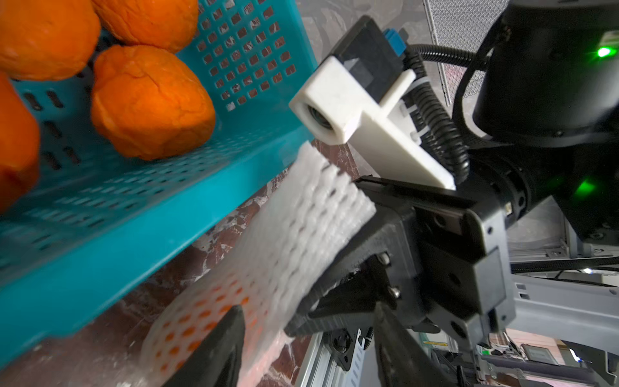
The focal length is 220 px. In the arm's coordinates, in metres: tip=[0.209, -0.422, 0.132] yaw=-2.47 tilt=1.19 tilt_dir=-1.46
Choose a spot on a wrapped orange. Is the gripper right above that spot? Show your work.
Wrapped orange: at (201, 321)
Where the gripper would land: (282, 314)
Offset right in the image: about -0.020 m
Offset up in the image: about -0.003 m
Image right, in the arm's axes = (cos(yaw), sin(yaw)) = (cos(-2.47), sin(-2.47)) = (-0.783, -0.622)
Image up, in the arm's axes = (-sin(yaw), cos(yaw)) = (0.622, -0.783)
Move = offset right * image right + offset up * image up = -0.020 * (-0.783, -0.622) + (-0.003) * (0.622, -0.783) = (0.014, 0.015) m
Goal = tip + move = (0.209, -0.422) + (0.014, 0.015) = (0.223, -0.407) m
Distance to move = sqrt(0.014^2 + 0.015^2) = 0.021 m
Lined up (within 0.02 m)? 0.021 >= 0.02, so no
